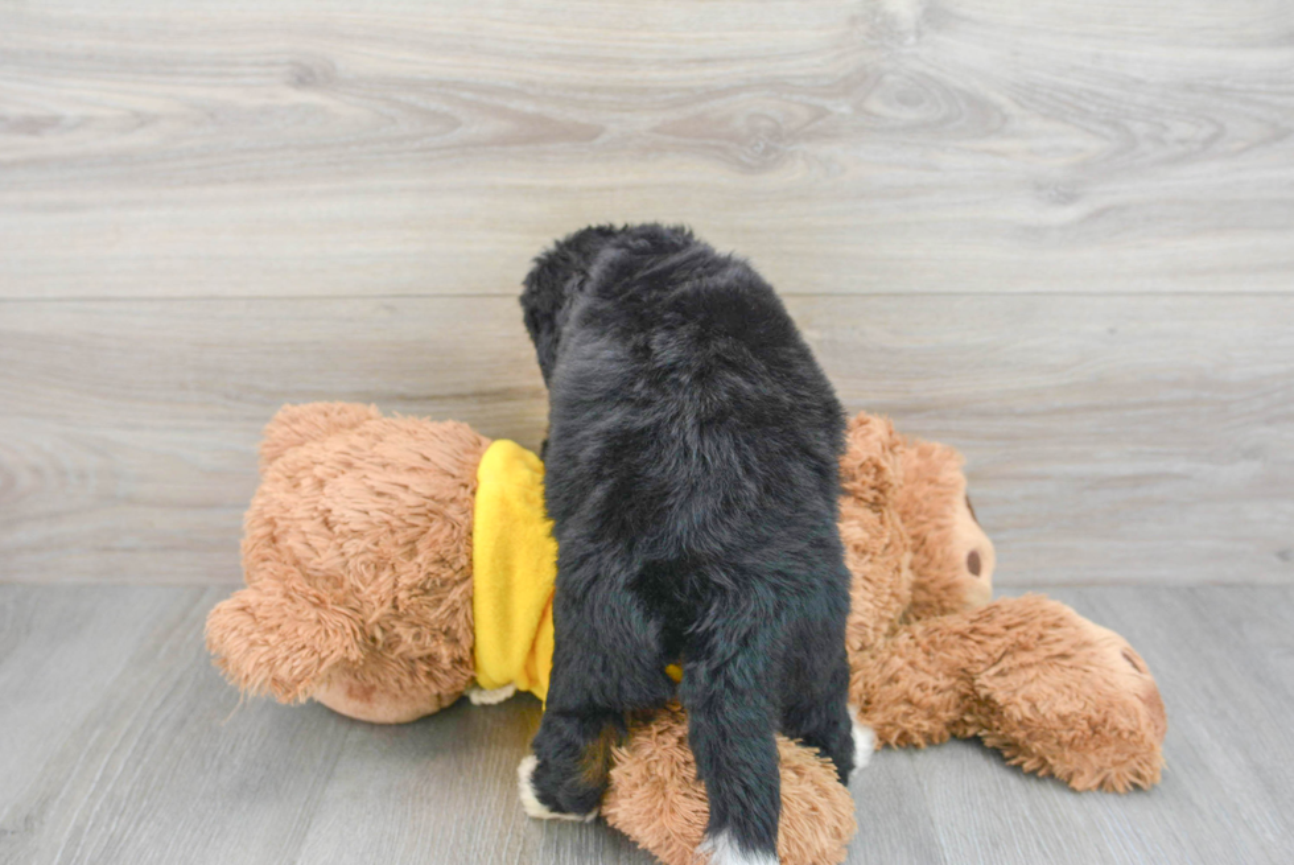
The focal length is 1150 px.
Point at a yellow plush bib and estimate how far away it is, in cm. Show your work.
Pixel: (511, 572)
Opposite edges: (509, 443), (519, 688)
Size in the image = sqrt((519 - 509)**2 + (688 - 443)**2) = 245 px
Real size ~ 15.0 cm
Distance from the camera = focal length * real size / size in the image = 1150 * 15.0 / 245 = 70.4 cm
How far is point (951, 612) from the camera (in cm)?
78.6
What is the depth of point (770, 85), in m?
0.788
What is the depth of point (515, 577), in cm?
70.1
